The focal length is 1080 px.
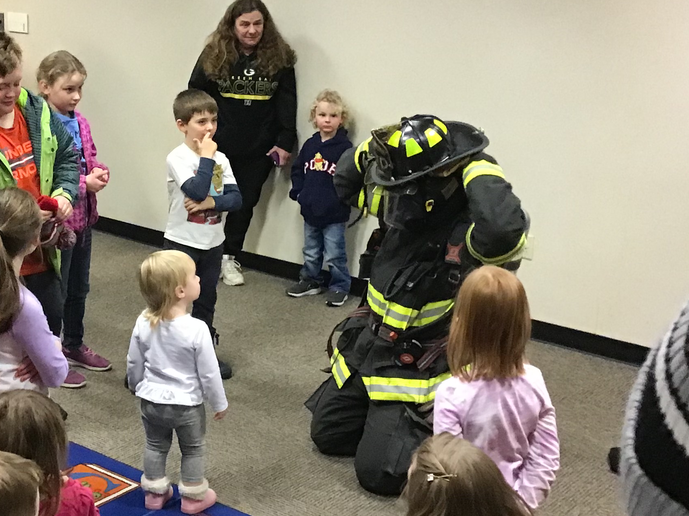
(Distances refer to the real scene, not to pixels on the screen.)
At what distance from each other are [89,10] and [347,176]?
319 cm

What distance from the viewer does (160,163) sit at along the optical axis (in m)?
6.50

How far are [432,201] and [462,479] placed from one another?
194cm

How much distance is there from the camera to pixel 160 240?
658cm

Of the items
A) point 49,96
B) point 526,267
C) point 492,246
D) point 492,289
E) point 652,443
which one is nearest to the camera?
point 652,443

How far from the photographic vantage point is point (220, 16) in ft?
19.9

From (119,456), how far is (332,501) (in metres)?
0.79

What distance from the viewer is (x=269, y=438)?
4052 millimetres

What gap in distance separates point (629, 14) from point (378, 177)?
1741mm

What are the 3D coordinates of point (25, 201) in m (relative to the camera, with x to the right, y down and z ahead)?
(-0.89, -0.16, 2.95)

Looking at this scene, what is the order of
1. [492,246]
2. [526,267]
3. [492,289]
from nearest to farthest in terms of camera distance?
[492,289], [492,246], [526,267]

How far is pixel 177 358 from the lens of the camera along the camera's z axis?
3282mm

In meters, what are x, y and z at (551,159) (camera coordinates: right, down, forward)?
(0.95, -0.46, 5.12)

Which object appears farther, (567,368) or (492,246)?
(567,368)

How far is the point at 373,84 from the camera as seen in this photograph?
560cm

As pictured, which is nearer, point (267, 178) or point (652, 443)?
point (652, 443)

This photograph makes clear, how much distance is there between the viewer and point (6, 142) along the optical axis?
373cm

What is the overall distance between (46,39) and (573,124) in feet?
11.7

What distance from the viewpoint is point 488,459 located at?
1.91 metres

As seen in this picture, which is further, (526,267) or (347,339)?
(526,267)

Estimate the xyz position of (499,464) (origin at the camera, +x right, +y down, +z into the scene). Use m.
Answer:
(0.41, 0.56, 3.01)

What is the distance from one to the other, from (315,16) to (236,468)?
280 cm

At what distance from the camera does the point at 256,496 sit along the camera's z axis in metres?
3.61
